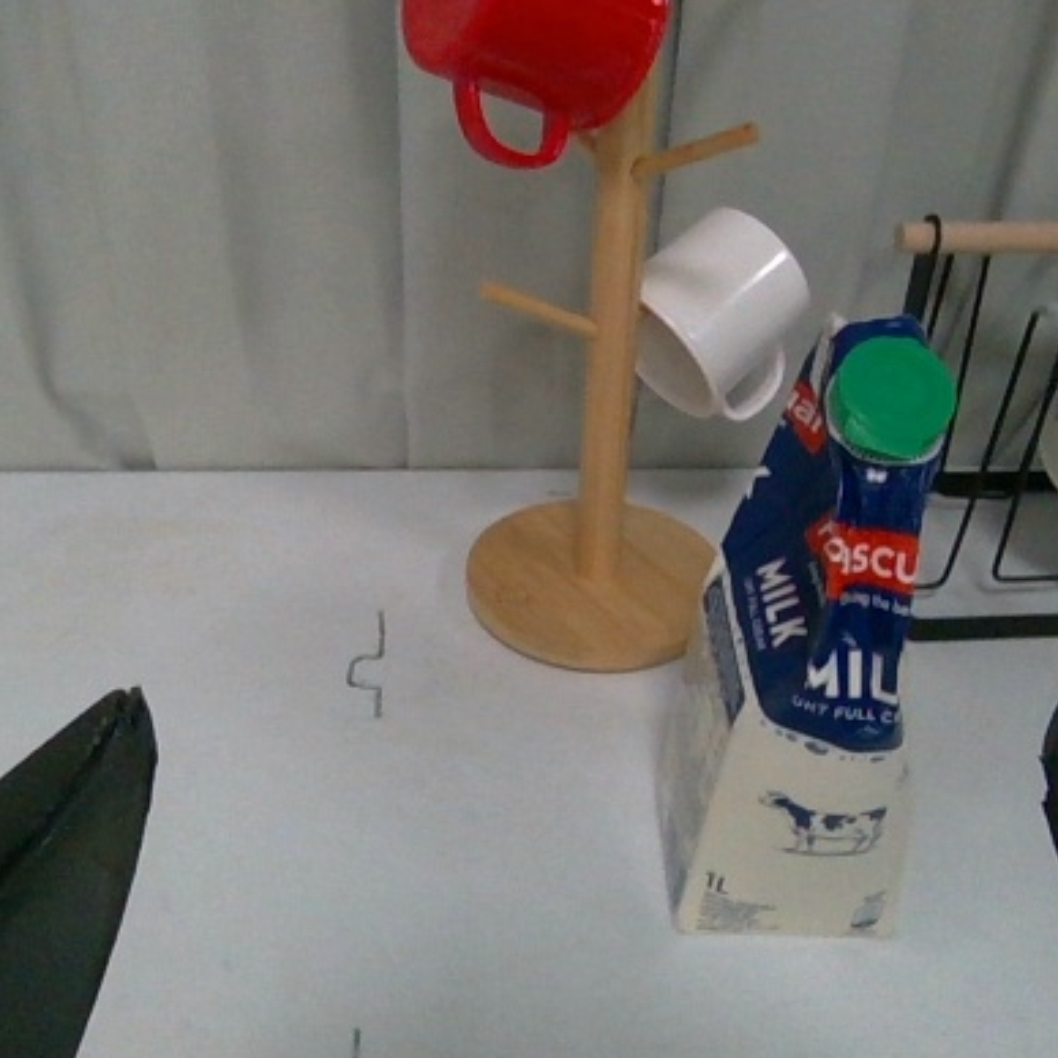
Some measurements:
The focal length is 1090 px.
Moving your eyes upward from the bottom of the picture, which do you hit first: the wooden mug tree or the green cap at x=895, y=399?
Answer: the wooden mug tree
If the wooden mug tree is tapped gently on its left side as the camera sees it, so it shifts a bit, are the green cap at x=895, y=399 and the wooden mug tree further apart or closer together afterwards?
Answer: closer together
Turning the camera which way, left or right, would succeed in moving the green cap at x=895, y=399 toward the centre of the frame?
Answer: right
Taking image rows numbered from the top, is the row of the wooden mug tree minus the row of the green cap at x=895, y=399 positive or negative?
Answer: positive
